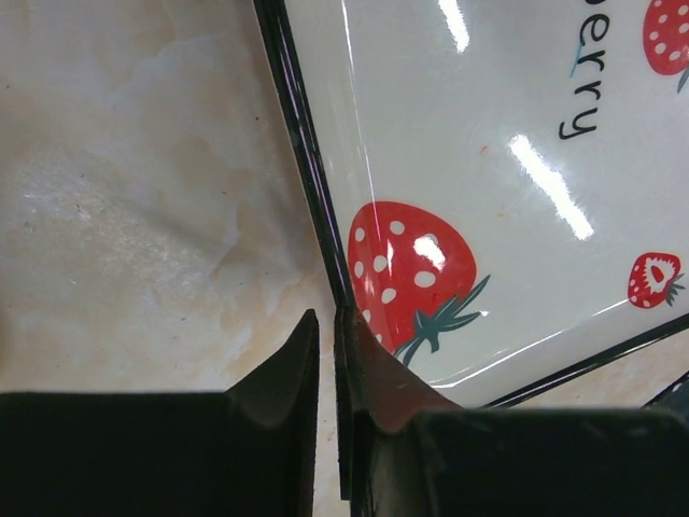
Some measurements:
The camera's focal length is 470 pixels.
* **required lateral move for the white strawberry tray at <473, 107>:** Right
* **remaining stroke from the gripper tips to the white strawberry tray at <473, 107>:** 53 millimetres
